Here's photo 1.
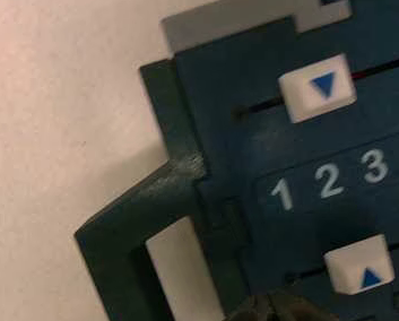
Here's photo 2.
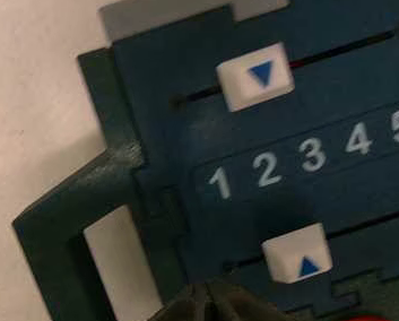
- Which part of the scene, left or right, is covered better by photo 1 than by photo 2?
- left
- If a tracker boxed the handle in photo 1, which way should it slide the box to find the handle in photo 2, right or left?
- left
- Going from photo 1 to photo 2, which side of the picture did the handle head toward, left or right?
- left
